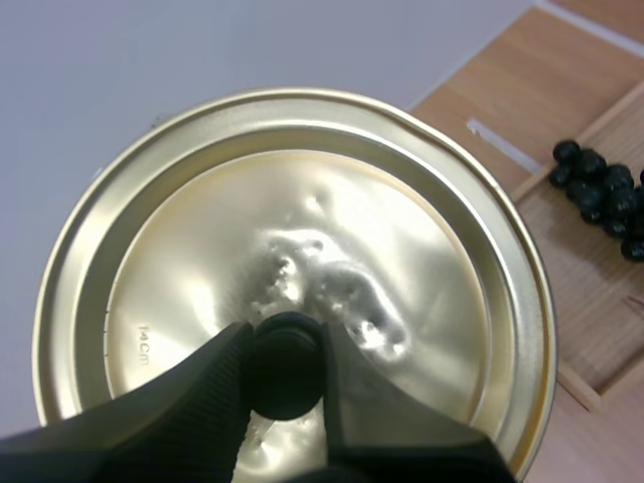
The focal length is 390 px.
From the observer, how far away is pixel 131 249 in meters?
0.149

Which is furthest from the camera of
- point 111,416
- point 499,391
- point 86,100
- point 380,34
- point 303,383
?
point 86,100

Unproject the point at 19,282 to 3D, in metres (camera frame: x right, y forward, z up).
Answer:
(-0.372, 0.465, -0.050)

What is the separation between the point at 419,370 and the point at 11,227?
579mm

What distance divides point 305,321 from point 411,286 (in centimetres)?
4.3

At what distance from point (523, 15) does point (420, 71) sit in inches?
5.28

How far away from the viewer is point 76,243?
0.455 ft

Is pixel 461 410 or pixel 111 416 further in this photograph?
pixel 461 410

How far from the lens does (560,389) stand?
303mm

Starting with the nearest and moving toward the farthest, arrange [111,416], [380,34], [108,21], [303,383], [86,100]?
1. [111,416]
2. [303,383]
3. [380,34]
4. [86,100]
5. [108,21]

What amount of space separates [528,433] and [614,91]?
0.389 metres

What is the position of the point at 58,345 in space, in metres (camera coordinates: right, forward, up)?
(-0.095, 0.136, -0.037)

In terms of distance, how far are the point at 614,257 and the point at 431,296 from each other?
0.264 m

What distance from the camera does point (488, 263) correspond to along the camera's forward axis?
0.449 feet

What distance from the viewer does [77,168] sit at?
1.690ft

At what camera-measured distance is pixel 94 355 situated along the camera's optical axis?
14.2 cm

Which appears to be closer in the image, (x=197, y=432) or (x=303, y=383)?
(x=197, y=432)

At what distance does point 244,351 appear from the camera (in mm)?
111

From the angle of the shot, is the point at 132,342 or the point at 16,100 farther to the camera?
the point at 16,100

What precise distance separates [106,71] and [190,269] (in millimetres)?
567

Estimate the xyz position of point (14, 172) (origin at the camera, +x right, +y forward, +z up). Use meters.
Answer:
(-0.437, 0.538, 0.095)

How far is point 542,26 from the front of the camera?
0.425m

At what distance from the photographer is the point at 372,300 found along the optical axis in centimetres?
14.4
